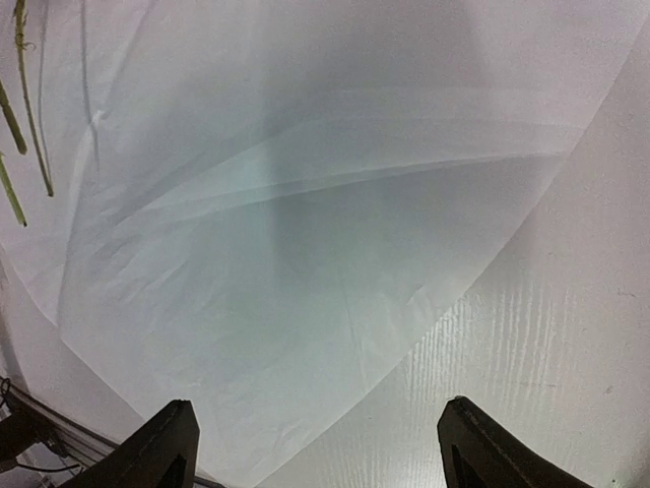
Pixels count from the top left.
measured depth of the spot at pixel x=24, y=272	30 cm
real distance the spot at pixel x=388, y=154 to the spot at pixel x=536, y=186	7 cm
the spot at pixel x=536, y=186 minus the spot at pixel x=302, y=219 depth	-4 cm
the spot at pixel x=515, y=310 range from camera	16 cm
